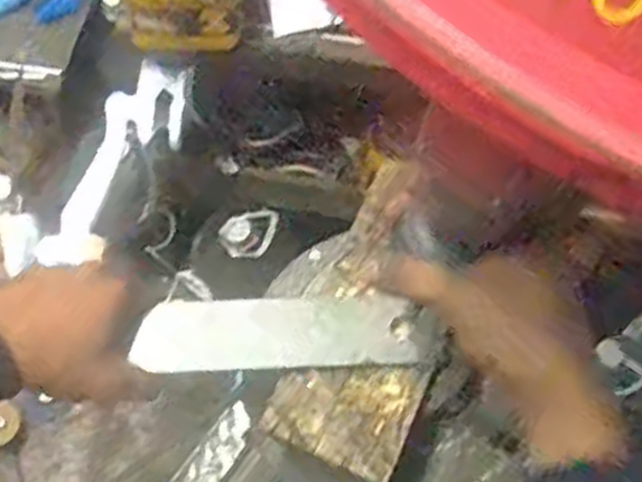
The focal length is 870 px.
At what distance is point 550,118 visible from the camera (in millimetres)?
248

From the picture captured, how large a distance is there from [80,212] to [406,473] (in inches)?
19.53

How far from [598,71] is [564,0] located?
20 mm

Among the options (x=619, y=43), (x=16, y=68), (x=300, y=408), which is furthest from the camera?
(x=16, y=68)

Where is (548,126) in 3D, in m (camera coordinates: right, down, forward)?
(0.061, -0.032, 0.249)

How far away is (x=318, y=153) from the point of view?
125.6 centimetres

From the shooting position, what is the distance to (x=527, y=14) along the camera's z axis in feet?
0.789

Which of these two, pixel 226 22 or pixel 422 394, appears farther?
pixel 226 22

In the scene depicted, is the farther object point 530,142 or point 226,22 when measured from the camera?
point 226,22

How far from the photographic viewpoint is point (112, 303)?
55.3 cm

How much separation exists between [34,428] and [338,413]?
3.430ft

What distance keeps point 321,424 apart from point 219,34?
47.1cm

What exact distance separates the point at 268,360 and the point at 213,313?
4.9 centimetres

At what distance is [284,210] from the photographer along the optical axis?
1.269 m

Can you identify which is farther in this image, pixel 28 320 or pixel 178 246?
pixel 178 246

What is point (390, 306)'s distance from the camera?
624 millimetres

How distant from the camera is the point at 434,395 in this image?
2.074ft

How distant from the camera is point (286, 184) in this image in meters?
1.265

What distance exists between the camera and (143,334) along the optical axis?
0.575m

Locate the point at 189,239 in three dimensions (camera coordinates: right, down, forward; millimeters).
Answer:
(-196, -2, 1285)

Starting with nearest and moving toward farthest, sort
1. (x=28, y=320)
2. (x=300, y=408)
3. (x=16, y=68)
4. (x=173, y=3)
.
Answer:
(x=28, y=320) < (x=300, y=408) < (x=173, y=3) < (x=16, y=68)

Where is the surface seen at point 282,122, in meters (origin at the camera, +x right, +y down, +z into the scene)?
(-0.056, -0.170, 1.249)

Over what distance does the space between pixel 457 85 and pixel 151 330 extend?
36.8 cm
